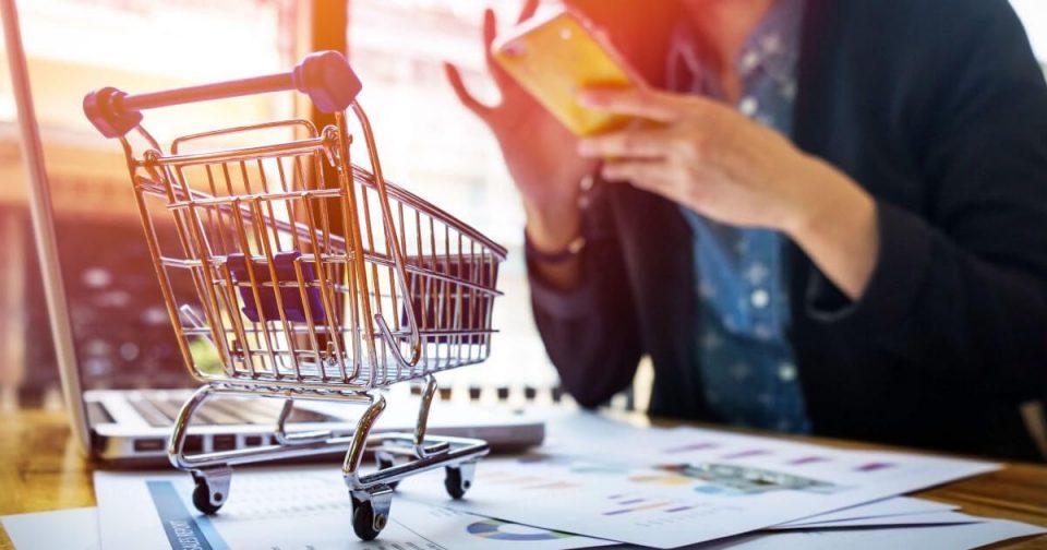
<question>Which has the larger distance to the camera, the laptop keyboard at pixel (221, 413) or the red handle grip at pixel (302, 79)? Tell me briefly.</question>
<answer>Farther: the laptop keyboard</answer>
<question>Roughly how long would you say the red handle grip at pixel (302, 79) is (inches)? Answer in a sentence.</question>
<answer>It's about 3.2 inches long.</answer>
<question>Depth reading at the laptop at pixel (215, 420) (inches)? Tell me briefly.</question>
<answer>Somewhere near 17.2 inches.</answer>
<question>The red handle grip at pixel (302, 79) and the laptop at pixel (215, 420): distance (inches)? Tell me briefly.</question>
<answer>Somewhere around 7.9 inches.</answer>
